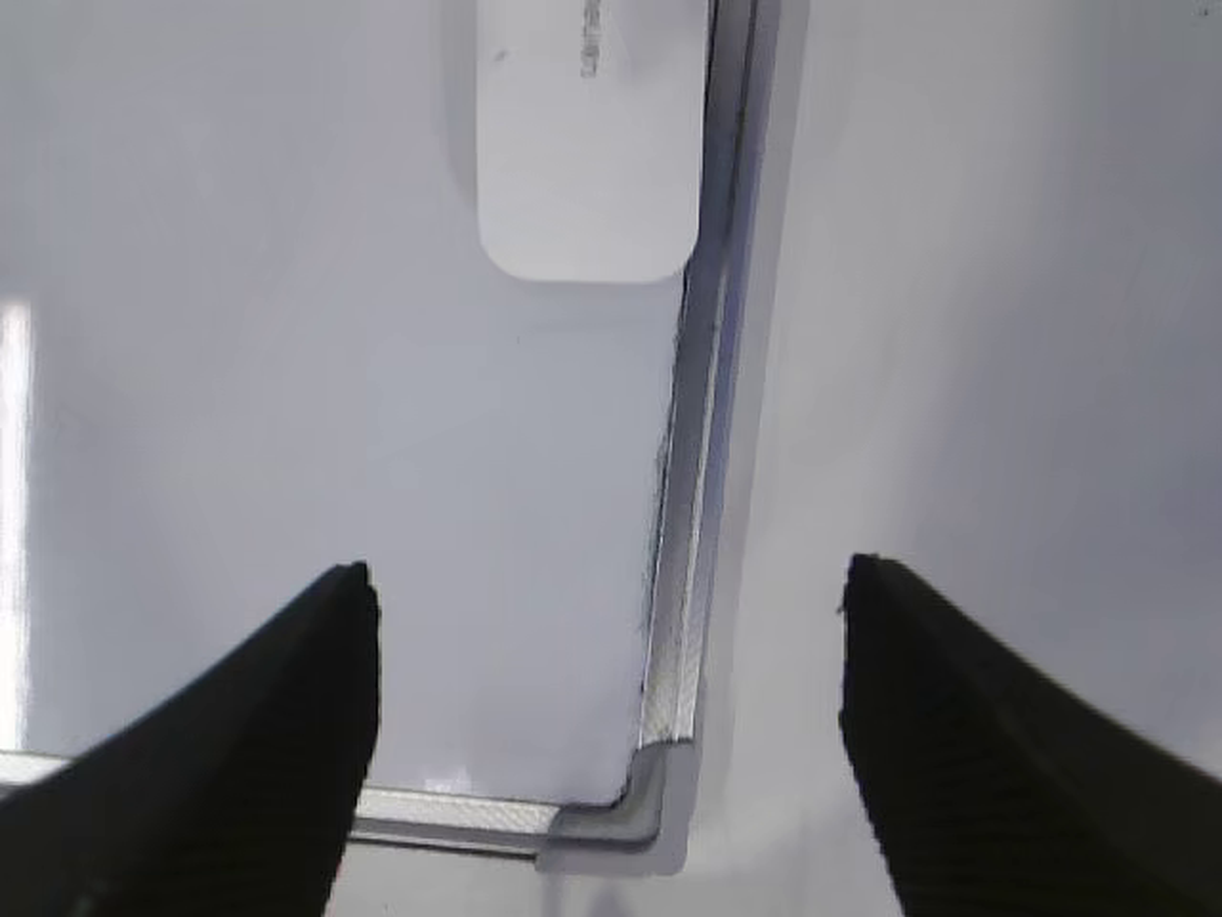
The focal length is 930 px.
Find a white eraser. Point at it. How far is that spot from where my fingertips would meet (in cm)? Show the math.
Where the fingertips would meet: at (606, 620), depth: about 12.1 cm
White eraser: at (592, 85), depth: about 27.0 cm
Forward = object depth - fingertip depth = 27.0 - 12.1 = 14.9 cm
Right of the fingertips: about -0.5 cm
Down from the fingertips: about -12.3 cm
Distance = sqrt(forward^2 + right^2 + down^2) = sqrt(14.9^2 + (-0.5)^2 + (-12.3)^2) = 19.3 cm
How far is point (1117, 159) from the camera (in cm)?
29.6
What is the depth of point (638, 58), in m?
0.269
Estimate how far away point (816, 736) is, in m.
0.320
